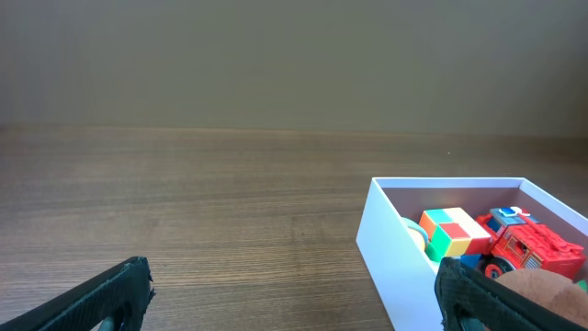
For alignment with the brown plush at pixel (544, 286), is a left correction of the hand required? Nope.
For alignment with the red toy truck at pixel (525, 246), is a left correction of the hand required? Nope.
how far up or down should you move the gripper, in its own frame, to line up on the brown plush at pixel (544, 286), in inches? It's 4 inches down in the gripper's frame.
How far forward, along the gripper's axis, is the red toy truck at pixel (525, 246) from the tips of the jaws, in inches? Around 6 inches to go.
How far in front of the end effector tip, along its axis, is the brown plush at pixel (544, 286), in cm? Still 9 centimetres.
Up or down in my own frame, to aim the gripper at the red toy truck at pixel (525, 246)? Move down.
